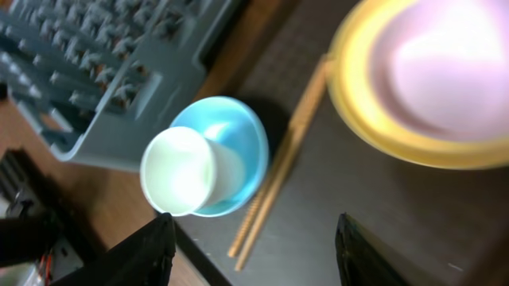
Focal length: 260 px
<question>tool tip to the yellow plate at column 426, row 151, distance please
Answer in inches. Digits only.</question>
<answer>7.5</answer>
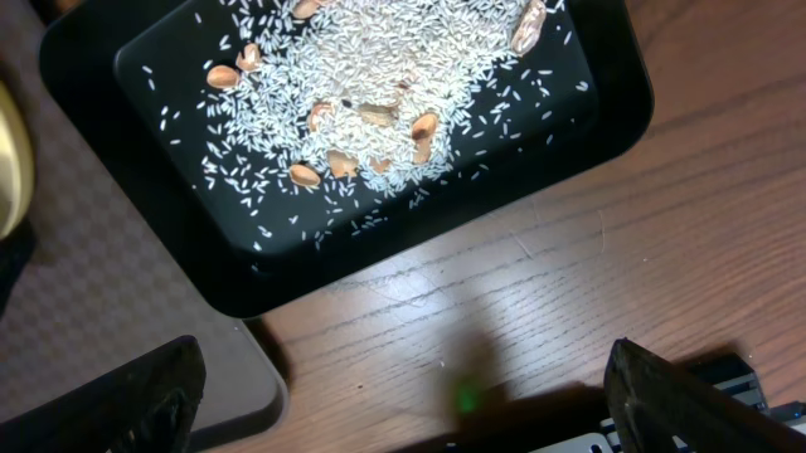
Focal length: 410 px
<question>tool tip to the black tray at column 236, row 276, distance please
Answer in inches. Digits only.</question>
<answer>8.4</answer>
